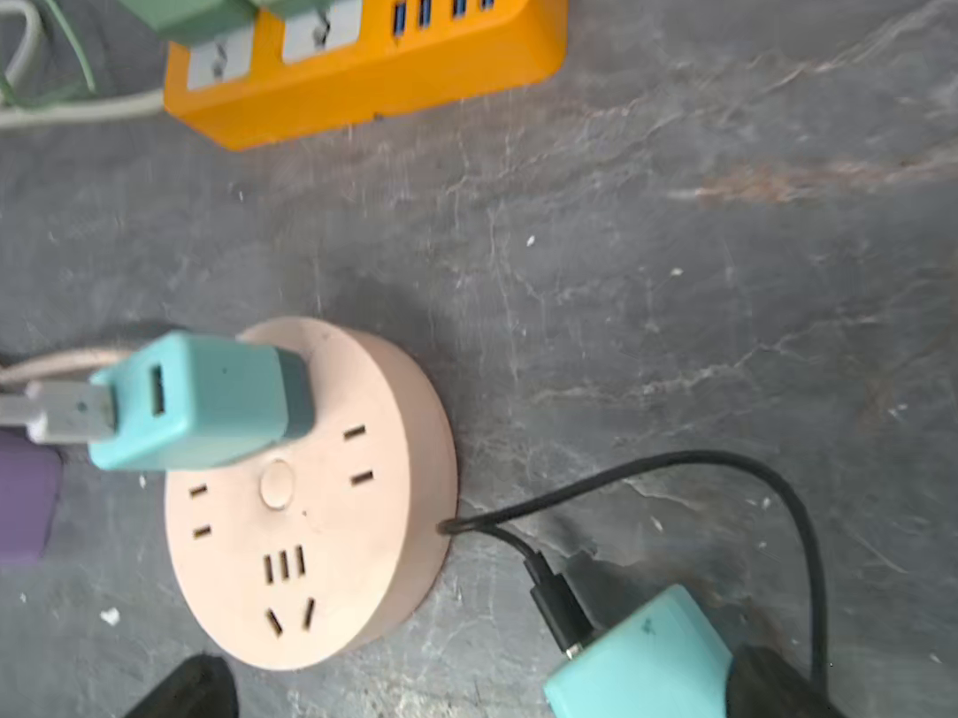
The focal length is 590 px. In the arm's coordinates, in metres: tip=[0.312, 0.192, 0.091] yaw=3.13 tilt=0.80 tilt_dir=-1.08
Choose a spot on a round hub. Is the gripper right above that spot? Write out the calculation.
Round hub: pixel (348, 567)
Where the gripper would land: (600, 593)
Error right in the image ~ -0.065 m
Error up in the image ~ 0.006 m
Image right, in the arm's axes = (cos(yaw), sin(yaw)) = (cos(3.13), sin(3.13)) = (-1.000, 0.012)
Image up, in the arm's axes = (-sin(yaw), cos(yaw)) = (-0.012, -1.000)
Move = error right * image right + error up * image up = -0.065 * (-1.000, 0.012) + 0.006 * (-0.012, -1.000) = (0.065, -0.007) m
Target = tip + move = (0.312, 0.192) + (0.065, -0.007) = (0.377, 0.185) m
Length of the move = sqrt(0.065**2 + (-0.007)**2) = 0.065 m
Lined up (within 0.02 m)? 0.065 >= 0.02, so no
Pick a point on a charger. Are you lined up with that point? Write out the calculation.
Charger: pixel (199, 403)
Where the gripper would land: (600, 593)
Error right in the image ~ -0.078 m
Error up in the image ~ 0.046 m
Image right, in the arm's axes = (cos(yaw), sin(yaw)) = (cos(3.13), sin(3.13)) = (-1.000, 0.012)
Image up, in the arm's axes = (-sin(yaw), cos(yaw)) = (-0.012, -1.000)
Move = error right * image right + error up * image up = -0.078 * (-1.000, 0.012) + 0.046 * (-0.012, -1.000) = (0.077, -0.047) m
Target = tip + move = (0.312, 0.192) + (0.077, -0.047) = (0.389, 0.145) m
Length of the move = sqrt(0.077**2 + (-0.047)**2) = 0.090 m
Lined up (within 0.02 m)? 0.090 >= 0.02, so no
